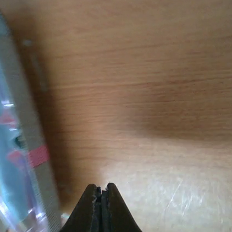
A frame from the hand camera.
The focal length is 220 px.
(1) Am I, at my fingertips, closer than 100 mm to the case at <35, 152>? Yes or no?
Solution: yes
